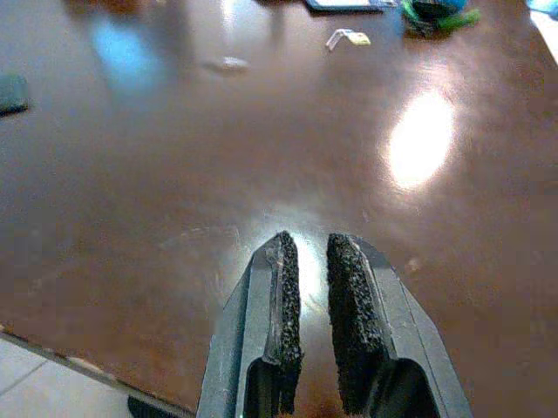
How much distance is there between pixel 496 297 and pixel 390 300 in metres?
0.102

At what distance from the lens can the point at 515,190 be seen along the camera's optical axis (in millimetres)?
206

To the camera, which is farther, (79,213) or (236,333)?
(79,213)

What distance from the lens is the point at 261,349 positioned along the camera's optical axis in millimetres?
68

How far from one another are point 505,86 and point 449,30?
152 mm

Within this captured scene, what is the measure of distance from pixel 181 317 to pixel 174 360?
0.056 feet

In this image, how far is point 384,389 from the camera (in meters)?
0.072

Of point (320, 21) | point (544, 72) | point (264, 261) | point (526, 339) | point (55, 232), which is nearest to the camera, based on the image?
point (264, 261)

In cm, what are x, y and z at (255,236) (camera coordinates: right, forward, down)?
(-1.1, 17.6, 1.4)

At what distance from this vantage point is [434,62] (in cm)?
36.0

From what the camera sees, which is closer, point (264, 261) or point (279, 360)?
point (279, 360)

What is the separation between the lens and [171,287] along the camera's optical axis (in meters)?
0.153

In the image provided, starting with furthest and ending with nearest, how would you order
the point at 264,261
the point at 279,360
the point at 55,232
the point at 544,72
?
the point at 544,72
the point at 55,232
the point at 264,261
the point at 279,360

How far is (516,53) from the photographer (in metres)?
0.380

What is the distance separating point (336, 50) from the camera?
38.1cm

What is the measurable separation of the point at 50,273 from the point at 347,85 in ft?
0.868

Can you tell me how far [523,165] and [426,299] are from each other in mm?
135

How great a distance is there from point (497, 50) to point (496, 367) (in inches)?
14.83

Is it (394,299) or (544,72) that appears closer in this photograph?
(394,299)

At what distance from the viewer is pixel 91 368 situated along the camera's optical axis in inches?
5.18

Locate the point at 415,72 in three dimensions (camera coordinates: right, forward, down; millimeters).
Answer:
(132, 338, -129)

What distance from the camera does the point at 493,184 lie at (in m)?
0.210

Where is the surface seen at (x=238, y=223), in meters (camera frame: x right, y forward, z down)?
(-0.020, 0.183, 0.008)
